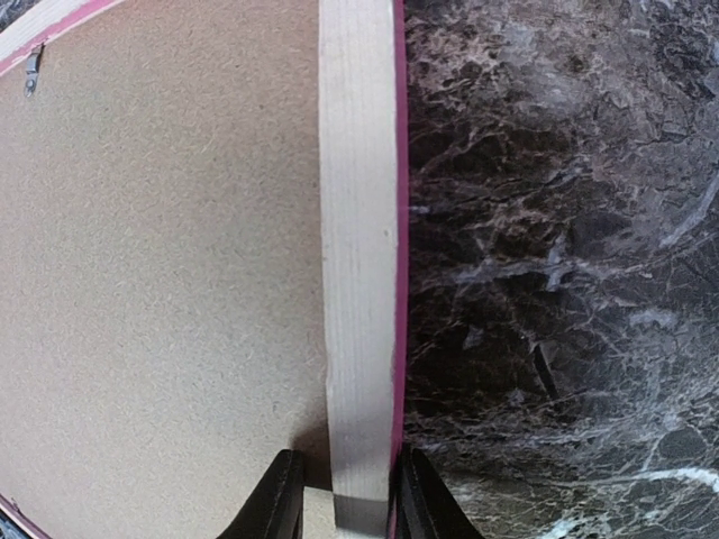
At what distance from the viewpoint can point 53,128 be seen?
104 millimetres

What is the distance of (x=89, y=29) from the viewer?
0.095 meters

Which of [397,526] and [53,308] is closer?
[397,526]

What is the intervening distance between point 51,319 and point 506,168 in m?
0.164

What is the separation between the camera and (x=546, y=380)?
85mm

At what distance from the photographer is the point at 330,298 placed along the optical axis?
0.090 m

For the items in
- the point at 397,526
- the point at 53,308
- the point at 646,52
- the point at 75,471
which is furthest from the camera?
the point at 75,471

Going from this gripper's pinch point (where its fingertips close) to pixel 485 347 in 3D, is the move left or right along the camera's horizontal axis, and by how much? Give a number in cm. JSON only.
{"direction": "right", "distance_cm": 3.2}

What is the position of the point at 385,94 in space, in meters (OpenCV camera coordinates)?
(0.008, -0.039, 0.078)

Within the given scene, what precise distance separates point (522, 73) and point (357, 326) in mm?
70

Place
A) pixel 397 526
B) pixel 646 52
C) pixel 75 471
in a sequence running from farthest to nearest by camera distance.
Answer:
pixel 75 471 > pixel 397 526 > pixel 646 52

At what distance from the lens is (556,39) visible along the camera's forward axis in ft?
0.223

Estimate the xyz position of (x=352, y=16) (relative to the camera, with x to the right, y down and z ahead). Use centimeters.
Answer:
(0.1, -5.8, 7.5)

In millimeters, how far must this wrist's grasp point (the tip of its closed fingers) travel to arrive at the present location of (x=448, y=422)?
28

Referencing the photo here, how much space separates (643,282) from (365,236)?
0.069 m

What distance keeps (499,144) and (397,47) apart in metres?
0.031

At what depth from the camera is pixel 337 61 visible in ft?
0.260

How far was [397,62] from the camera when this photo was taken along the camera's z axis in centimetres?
7.7

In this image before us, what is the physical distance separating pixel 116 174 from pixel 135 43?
42mm

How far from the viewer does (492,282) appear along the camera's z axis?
0.084m

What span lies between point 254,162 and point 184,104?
0.092 feet

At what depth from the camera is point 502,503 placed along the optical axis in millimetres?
95

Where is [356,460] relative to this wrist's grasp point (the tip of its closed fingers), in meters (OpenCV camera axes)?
(0.002, -0.001, 0.002)

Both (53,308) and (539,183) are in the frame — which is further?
(53,308)

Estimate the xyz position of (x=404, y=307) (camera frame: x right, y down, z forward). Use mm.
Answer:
(13, 9, 89)

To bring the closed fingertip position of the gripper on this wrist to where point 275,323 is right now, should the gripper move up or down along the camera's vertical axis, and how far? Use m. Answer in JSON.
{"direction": "up", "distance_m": 0.038}
